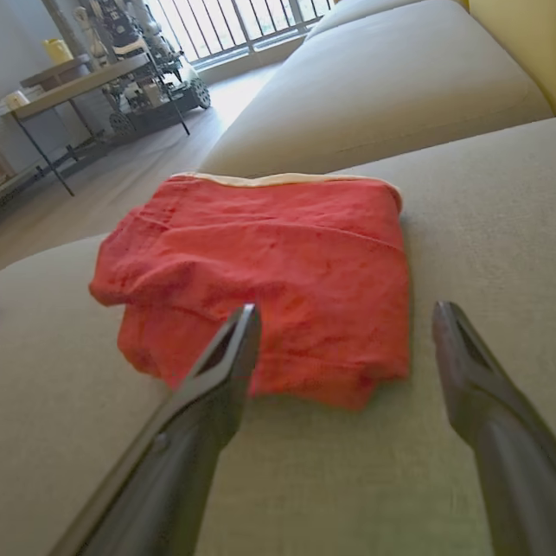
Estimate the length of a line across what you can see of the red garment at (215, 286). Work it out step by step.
Physical span ≈ 16.0 cm
Opposite edges: (92, 281), (408, 296)
Apparent span = √((408 − 92)² + (296 − 281)²) = 316 px
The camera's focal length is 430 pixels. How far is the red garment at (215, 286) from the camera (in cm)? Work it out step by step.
Depth = focal length × physical span ÷ apparent span = 430 × 16.0 ÷ 316 = 21.8 cm
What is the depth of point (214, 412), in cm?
8.3
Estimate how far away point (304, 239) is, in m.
0.216
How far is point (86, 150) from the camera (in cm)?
285.6
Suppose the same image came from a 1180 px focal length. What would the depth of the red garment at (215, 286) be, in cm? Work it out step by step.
Depth = focal length × physical span ÷ apparent span = 1180 × 16.0 ÷ 316 = 59.7 cm
